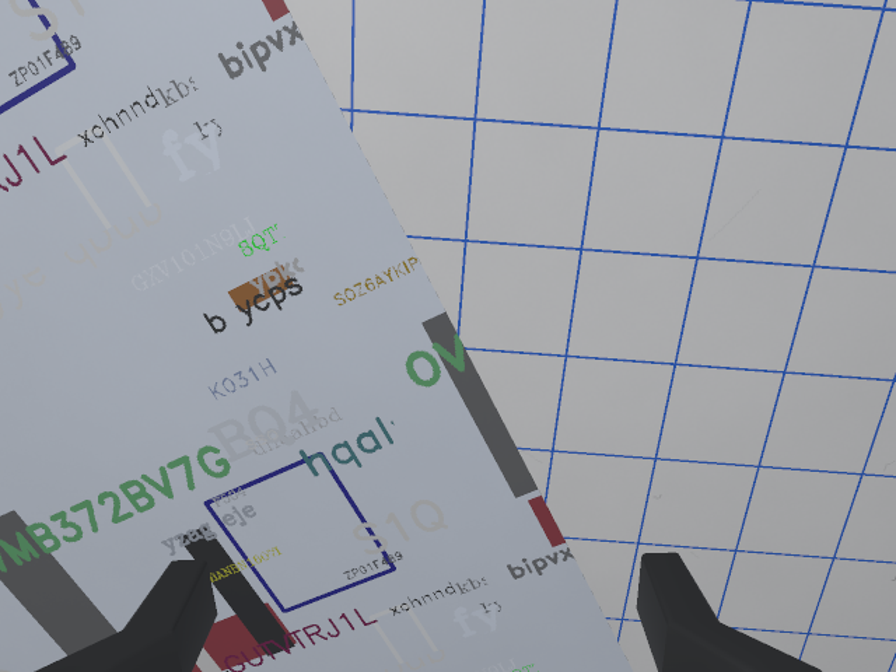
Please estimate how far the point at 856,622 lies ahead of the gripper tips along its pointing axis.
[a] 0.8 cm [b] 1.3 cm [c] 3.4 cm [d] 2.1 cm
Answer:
[c]
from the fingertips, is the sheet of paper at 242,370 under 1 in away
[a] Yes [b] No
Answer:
[b]
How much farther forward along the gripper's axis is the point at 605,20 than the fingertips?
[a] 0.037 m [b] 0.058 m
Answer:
[a]
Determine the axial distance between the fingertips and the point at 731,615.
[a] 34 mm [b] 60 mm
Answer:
[a]
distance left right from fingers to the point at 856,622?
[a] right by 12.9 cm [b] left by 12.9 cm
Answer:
[a]
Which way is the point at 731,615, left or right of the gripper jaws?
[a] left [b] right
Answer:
[b]
